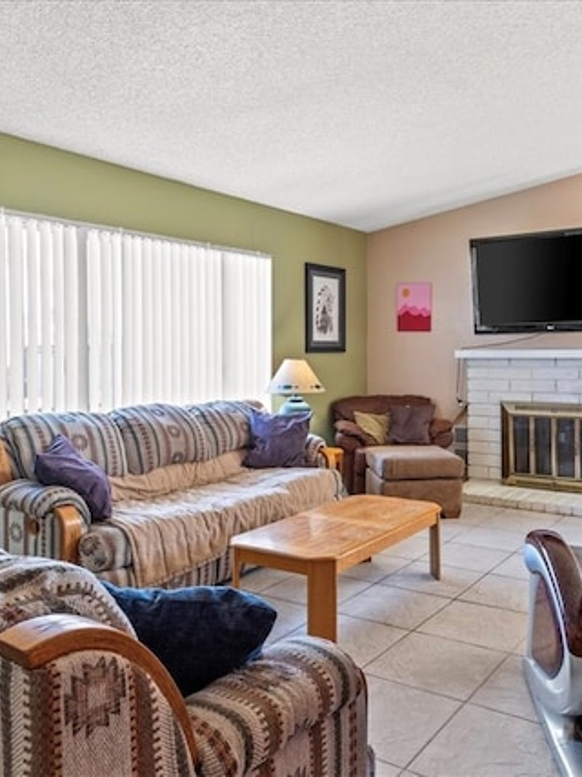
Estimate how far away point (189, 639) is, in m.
1.314
